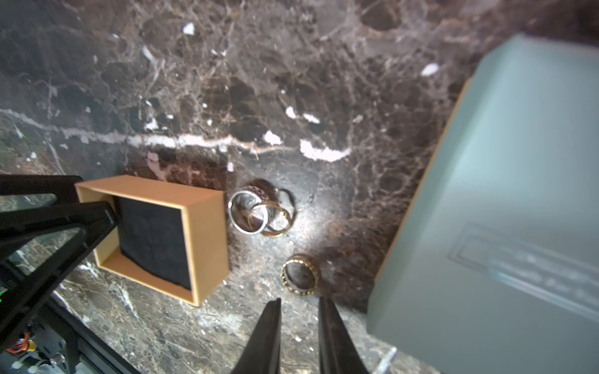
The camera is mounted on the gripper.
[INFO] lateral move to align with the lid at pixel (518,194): right: 5 centimetres
